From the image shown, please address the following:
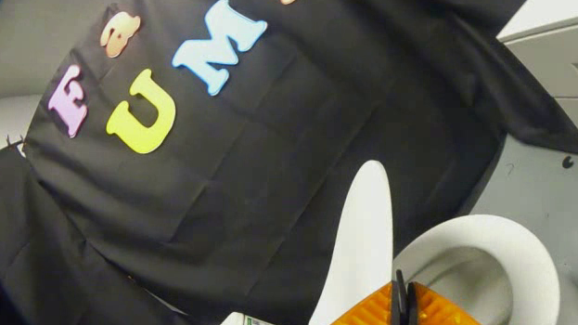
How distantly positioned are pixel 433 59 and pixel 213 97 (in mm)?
841

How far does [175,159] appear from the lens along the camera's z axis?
113.1 cm

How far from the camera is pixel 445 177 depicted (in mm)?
1068

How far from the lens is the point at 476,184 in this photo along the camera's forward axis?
1063mm

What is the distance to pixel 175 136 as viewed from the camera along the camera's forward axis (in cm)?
113.2

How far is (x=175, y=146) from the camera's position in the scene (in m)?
1.131

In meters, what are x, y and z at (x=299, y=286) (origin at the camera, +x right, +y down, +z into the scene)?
(0.002, 0.541, 1.101)

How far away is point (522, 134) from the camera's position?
0.880 meters

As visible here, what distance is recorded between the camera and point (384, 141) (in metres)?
1.071

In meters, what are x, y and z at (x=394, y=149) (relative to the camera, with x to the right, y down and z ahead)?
(0.387, -0.053, 1.070)

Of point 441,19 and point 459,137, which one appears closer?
point 441,19

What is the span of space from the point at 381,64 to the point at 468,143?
514mm

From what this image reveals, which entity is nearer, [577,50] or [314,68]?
[577,50]

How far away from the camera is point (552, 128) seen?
2.460 ft

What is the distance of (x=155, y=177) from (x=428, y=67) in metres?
1.185

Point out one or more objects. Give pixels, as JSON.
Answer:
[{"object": "open bowl", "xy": [498, 275]}]

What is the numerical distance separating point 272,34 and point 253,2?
210 mm

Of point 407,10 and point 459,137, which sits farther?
point 459,137
